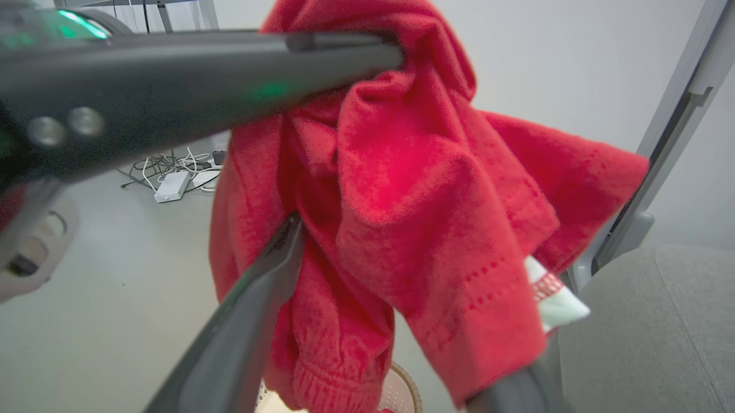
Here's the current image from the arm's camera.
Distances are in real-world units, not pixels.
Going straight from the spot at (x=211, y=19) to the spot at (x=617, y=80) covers 36 inches.
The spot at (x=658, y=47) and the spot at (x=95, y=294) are 54 inches apart.
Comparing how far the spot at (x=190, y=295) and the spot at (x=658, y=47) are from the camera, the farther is the spot at (x=190, y=295).
